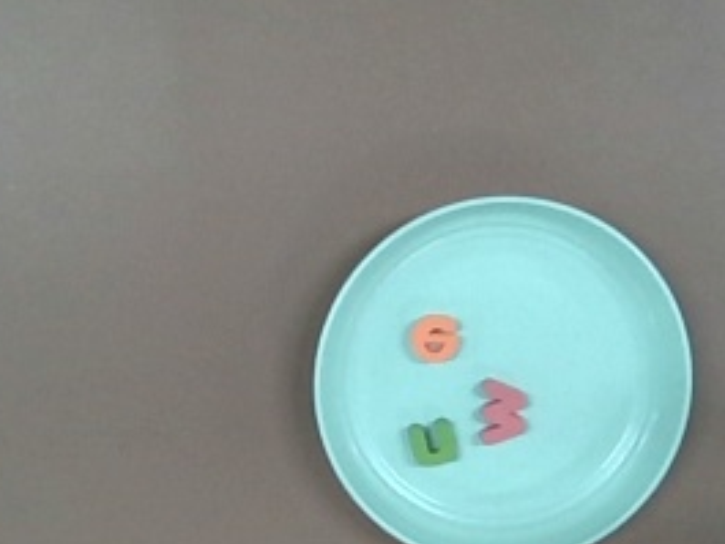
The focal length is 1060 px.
What depth would a depth sensor at the camera report for point (715, 263)? In centimeters, please.
57.5
What's the distance between point (170, 313) and point (4, 356)? In centimeters, please.
9.5
What's the distance from my viewpoint to point (504, 53)? In centimeters, please.
56.5
Point (4, 356) — depth? In centimeters, please.
57.4
What's the distance from my viewpoint to point (170, 313)? In centimeters, please.
57.4
From this vantage point, how far off is point (518, 23)? In centimeters, please.
56.4
Can you estimate how far point (504, 53) is from point (715, 263)? In centimeters, please.
16.0
what depth is point (127, 157) at
In centimeters, please.
56.7
